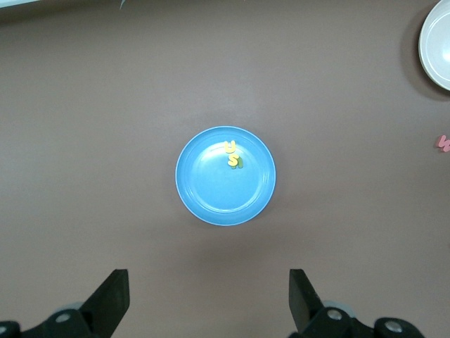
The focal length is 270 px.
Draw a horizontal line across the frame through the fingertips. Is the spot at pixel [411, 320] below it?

Yes.

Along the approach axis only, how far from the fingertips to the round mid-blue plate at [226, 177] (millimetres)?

395 millimetres along the approach axis.

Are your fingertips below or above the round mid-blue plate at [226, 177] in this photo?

The fingertips appear below the round mid-blue plate at [226, 177] in the photo.

